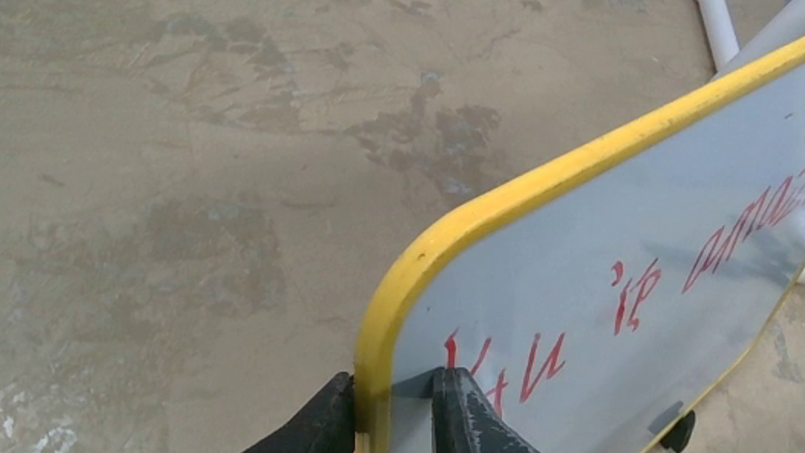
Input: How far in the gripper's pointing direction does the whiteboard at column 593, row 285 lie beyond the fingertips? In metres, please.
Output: 0.040 m.
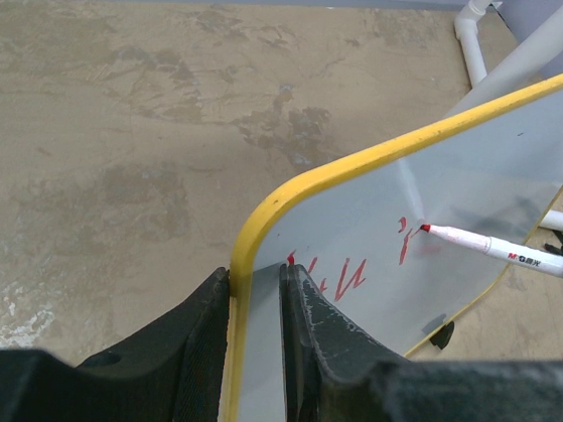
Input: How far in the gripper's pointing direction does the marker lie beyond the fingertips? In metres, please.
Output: 0.038 m.
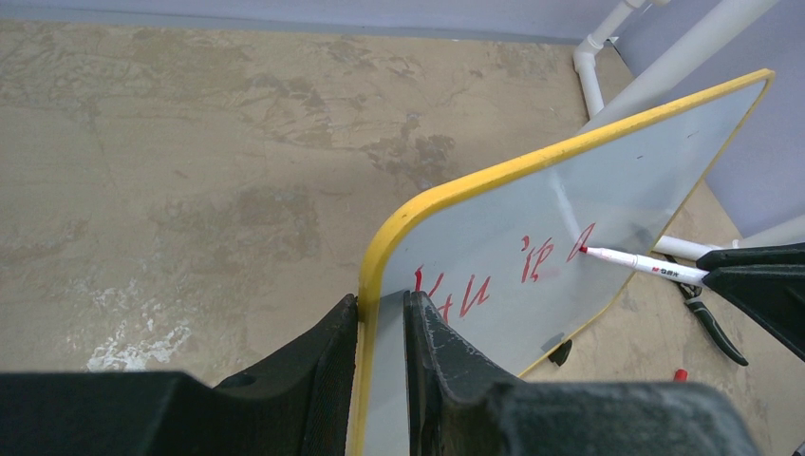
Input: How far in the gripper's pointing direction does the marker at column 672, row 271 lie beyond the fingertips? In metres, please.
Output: 0.064 m.
